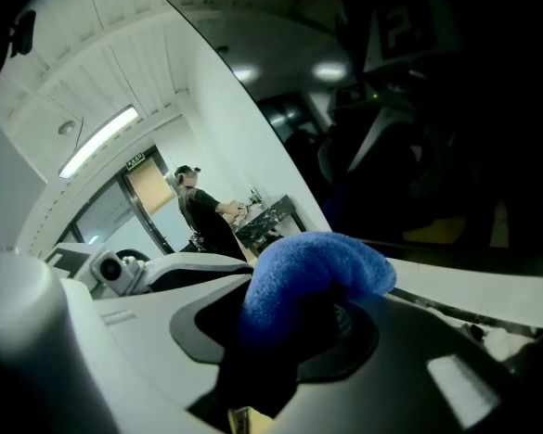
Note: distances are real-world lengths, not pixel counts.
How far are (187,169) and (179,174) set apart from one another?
0.336ft

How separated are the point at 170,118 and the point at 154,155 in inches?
27.27

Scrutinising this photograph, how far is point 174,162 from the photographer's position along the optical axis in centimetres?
186.6

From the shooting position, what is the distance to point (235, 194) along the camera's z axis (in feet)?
7.22

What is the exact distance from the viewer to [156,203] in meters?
2.03

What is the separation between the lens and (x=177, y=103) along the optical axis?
154.8 cm

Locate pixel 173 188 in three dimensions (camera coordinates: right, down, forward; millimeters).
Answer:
(-1703, -469, 2122)

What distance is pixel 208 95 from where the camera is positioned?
3.667ft

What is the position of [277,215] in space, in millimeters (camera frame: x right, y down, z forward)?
(45, -11, 1130)

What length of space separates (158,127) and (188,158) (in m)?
0.76

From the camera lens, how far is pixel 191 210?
1.21 m

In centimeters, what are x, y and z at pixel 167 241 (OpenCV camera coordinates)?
(-184.3, 45.3, 217.4)

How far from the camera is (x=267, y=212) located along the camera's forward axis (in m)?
1.12

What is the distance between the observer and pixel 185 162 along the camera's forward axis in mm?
1930

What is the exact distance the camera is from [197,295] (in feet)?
0.23

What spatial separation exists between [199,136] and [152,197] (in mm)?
1309
